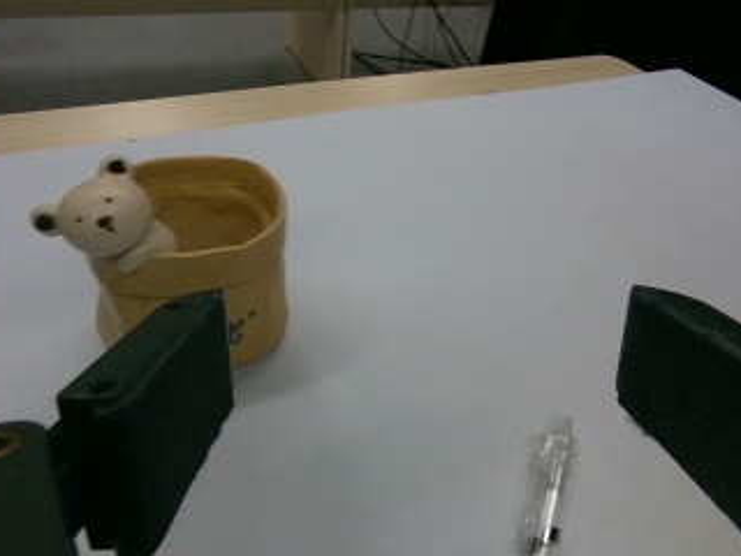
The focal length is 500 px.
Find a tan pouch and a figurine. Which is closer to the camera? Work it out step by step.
Tan pouch: pixel (218, 195), depth ≈ 23.4 cm
Figurine: pixel (103, 216), depth ≈ 16.1 cm
Compare the depths: 16.1 < 23.4
Answer: figurine
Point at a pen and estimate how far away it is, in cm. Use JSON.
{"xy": [540, 533], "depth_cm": 19.2}
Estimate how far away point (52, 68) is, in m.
1.767
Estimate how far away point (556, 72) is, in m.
0.591
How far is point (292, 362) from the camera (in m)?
0.241
